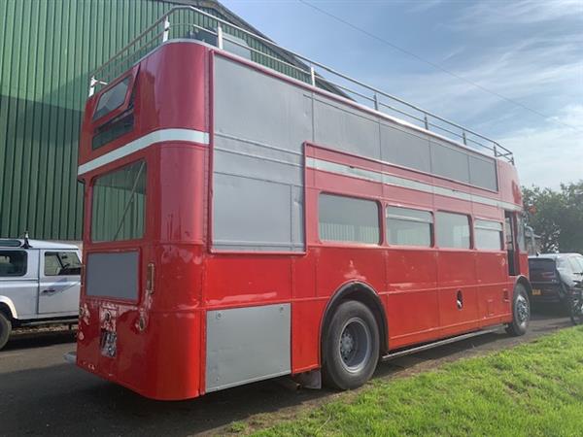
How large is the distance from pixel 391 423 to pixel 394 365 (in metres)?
2.86

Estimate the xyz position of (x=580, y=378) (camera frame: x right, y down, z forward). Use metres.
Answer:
(3.76, 2.08, 6.20)

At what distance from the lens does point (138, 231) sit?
4.88 m

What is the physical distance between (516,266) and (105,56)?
1283 cm

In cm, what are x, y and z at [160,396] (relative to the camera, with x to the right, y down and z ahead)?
(-116, 158, 423)

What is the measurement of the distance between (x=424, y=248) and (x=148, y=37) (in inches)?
462

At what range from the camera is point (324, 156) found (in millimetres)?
5957

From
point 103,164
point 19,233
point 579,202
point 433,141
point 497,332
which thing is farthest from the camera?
point 579,202

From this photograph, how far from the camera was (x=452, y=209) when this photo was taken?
833 cm

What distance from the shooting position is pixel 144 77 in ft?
16.2

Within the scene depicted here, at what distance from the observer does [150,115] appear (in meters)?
4.74

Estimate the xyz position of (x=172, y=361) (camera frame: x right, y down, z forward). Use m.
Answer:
(-1.06, 1.28, 4.25)

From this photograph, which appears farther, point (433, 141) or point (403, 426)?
point (433, 141)

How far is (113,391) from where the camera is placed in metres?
5.93

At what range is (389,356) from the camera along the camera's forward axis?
258 inches

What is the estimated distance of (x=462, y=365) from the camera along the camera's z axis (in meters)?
6.66

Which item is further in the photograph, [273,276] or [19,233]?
[19,233]

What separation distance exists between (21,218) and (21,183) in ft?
3.16

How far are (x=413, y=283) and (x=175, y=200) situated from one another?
4152mm

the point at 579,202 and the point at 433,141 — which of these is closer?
the point at 433,141

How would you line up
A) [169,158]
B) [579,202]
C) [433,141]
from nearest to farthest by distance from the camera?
[169,158] → [433,141] → [579,202]

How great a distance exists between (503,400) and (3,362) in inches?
299

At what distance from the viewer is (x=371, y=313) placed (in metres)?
6.41
